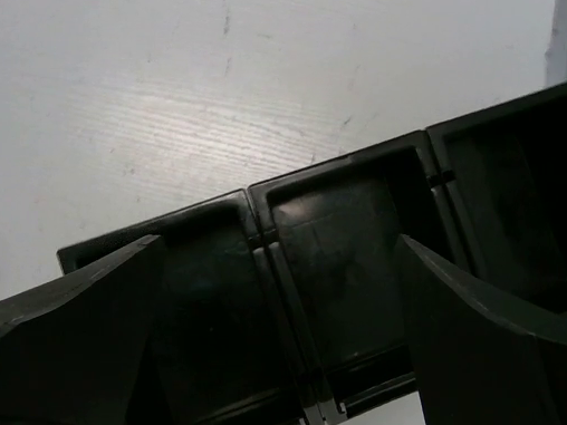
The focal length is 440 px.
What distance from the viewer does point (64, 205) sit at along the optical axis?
0.34 m

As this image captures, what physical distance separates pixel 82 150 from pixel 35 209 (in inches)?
2.28

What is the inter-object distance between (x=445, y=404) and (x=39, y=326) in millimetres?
88

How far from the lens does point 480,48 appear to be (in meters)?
0.36

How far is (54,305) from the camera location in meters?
0.09

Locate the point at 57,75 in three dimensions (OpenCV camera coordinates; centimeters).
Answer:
(-17.9, -10.9, 34.6)

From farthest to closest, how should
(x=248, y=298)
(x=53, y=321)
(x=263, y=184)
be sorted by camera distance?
(x=248, y=298)
(x=263, y=184)
(x=53, y=321)

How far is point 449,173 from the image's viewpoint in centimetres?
28.1

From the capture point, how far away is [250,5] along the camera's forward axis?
354 millimetres

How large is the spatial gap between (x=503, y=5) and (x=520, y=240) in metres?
0.20

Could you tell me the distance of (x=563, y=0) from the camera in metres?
0.38

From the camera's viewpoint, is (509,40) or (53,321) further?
(509,40)

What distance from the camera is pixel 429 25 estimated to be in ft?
1.19

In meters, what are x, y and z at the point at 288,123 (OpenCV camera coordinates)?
(0.004, -0.073, 0.353)

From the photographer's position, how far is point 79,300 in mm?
95

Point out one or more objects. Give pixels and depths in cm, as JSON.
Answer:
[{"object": "empty bins", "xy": [353, 271], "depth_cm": 34.9}]

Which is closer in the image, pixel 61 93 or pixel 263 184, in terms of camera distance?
pixel 263 184
